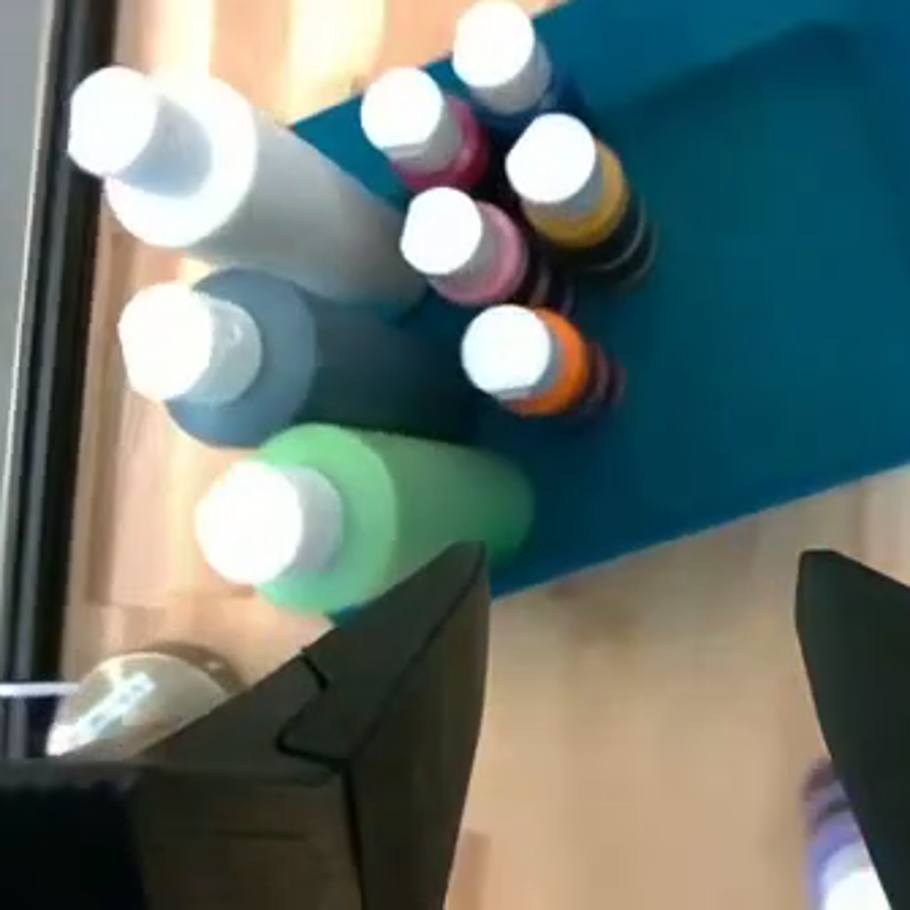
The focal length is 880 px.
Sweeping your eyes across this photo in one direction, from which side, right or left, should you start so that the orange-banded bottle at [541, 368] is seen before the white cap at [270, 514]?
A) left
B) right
B

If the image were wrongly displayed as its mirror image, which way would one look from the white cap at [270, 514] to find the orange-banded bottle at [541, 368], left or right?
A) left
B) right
A

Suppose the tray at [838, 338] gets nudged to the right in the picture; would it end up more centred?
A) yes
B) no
B

